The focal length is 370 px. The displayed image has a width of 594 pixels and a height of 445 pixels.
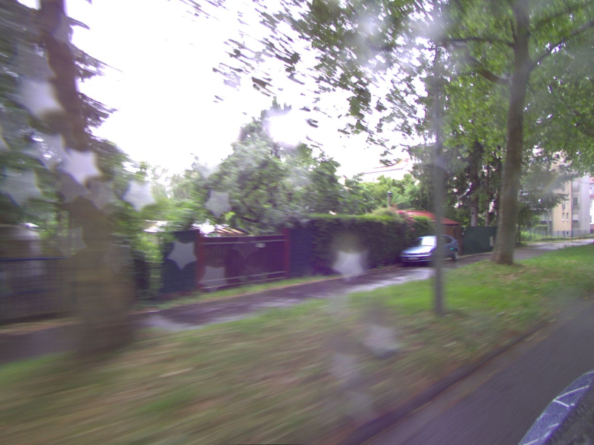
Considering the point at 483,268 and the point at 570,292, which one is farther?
the point at 483,268

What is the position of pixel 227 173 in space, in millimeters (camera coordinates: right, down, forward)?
(-3178, -2169, 16639)

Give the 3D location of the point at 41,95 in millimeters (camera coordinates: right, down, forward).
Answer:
(-2376, -1133, 3239)

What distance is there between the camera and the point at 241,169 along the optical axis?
1504 cm

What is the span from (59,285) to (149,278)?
7.39ft

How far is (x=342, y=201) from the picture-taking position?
60.4 ft

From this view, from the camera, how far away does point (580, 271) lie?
9.93 m

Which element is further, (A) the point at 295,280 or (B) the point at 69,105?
(A) the point at 295,280

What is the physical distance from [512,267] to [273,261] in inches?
296

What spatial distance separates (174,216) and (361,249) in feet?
31.2

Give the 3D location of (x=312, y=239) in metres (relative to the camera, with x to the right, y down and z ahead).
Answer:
(0.62, 0.69, 15.22)

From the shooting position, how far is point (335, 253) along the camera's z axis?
1583 centimetres

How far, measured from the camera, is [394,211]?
19393 mm

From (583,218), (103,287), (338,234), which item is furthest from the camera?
(583,218)

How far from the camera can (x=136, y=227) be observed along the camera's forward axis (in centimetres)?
1128

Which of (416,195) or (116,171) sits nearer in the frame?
(116,171)

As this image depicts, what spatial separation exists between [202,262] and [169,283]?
1291mm

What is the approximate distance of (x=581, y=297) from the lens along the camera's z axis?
293 inches

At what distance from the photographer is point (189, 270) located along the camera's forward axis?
37.1ft

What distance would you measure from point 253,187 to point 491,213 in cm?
2236

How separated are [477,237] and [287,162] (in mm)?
16323

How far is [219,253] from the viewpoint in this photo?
39.8 feet

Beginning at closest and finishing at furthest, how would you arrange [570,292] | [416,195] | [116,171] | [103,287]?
[570,292] → [103,287] → [116,171] → [416,195]
